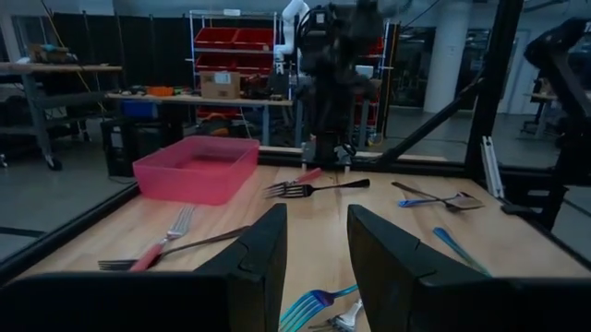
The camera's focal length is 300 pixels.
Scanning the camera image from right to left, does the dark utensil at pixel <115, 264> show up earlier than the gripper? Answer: No.
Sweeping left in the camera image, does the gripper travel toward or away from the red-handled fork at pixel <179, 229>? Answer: Toward.
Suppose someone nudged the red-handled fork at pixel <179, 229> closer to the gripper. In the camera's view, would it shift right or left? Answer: Right.
